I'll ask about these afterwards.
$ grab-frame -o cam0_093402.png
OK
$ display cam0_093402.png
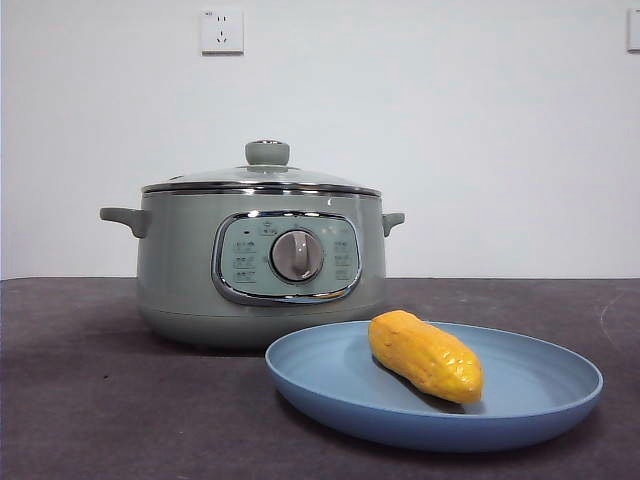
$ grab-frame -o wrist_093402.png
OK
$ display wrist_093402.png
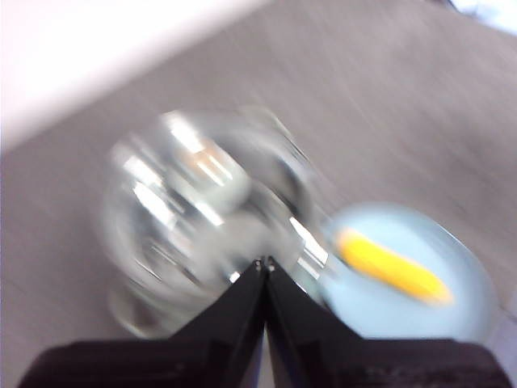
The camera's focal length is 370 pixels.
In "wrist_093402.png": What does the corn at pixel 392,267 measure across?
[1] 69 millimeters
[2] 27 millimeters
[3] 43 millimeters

[3] 43 millimeters

